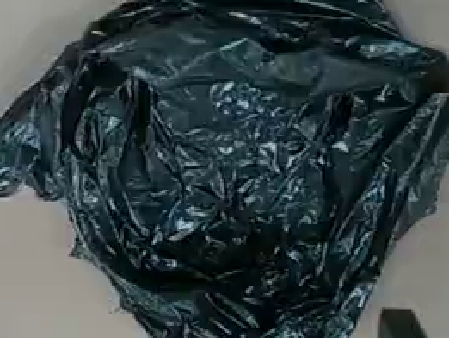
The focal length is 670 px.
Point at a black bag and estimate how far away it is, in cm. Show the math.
Location: (243, 135)
Edge pixels: (117, 289), (381, 1)
Span in pixels = √((381 - 117)² + (289 - 1)²) = 391 px
True span ≈ 33.4 cm
Depth = focal length · true span / span in pixels = 670 · 33.4 / 391 = 57.2 cm
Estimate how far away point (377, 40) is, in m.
0.549
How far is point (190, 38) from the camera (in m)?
0.458
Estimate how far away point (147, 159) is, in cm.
61.0
